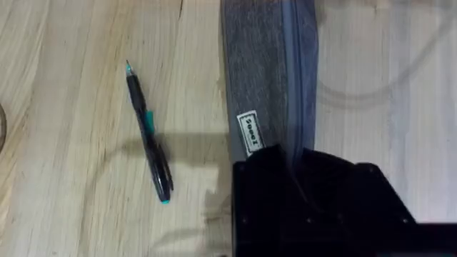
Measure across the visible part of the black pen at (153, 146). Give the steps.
Actual size ~ 13.7 cm
Opposite edges: (133, 70), (168, 201)
Size in pixels = sqrt((168 - 133)**2 + (201 - 70)**2) = 136 px
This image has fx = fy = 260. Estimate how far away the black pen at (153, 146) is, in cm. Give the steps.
Depth = focal length * actual size / size in pixels = 260 * 13.7 / 136 = 26.2 cm
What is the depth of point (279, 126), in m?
0.178
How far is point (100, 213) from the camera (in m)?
0.250
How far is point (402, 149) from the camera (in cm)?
26.7
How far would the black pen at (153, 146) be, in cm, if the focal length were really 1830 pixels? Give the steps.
Depth = focal length * actual size / size in pixels = 1830 * 13.7 / 136 = 184.3 cm
